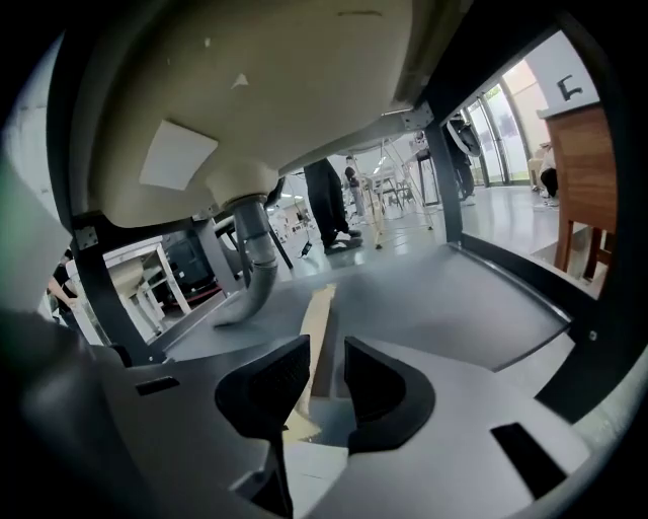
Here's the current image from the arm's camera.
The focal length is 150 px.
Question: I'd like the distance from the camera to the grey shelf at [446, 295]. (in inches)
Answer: Roughly 6.1 in from the viewpoint.

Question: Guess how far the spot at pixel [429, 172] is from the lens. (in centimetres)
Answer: 166.2 cm, roughly.

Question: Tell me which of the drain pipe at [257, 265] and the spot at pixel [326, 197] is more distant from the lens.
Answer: The spot at pixel [326, 197] is further.

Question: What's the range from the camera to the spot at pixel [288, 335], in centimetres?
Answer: 19.1 cm, roughly.

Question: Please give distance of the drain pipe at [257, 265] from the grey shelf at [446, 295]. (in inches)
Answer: Around 9.3 in.

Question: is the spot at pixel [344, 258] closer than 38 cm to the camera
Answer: Nope

